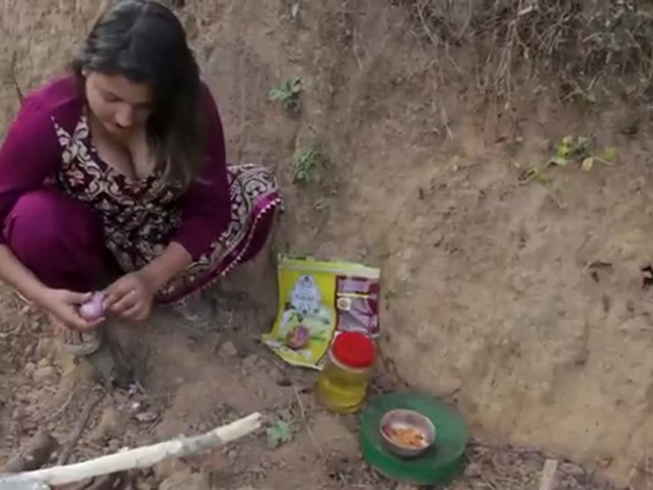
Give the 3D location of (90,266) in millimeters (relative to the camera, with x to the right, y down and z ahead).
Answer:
(-510, 46, 2114)

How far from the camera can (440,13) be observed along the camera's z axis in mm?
2359

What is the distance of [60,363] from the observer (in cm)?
222

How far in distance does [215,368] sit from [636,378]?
3.02ft

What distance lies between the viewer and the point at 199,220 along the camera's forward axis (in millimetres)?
2074

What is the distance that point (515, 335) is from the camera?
220cm

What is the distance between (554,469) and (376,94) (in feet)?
3.15

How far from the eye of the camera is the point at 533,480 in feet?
7.01

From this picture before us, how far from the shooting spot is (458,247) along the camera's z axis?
2274mm

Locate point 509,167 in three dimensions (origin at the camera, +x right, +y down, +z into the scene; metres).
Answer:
(0.42, -0.18, 2.30)

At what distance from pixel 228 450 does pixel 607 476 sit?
812mm

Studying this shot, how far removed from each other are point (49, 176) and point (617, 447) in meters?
1.32

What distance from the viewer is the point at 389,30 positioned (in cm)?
240

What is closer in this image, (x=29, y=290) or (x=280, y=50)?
(x=29, y=290)

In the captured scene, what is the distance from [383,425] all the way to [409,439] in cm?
6

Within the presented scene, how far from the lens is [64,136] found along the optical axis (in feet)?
6.34

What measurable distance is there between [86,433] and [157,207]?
51 cm

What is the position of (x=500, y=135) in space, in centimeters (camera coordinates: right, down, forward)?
(41, -26, 232)

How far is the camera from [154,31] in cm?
170

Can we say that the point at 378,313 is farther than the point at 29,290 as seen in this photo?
Yes

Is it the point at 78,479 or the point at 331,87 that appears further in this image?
the point at 331,87
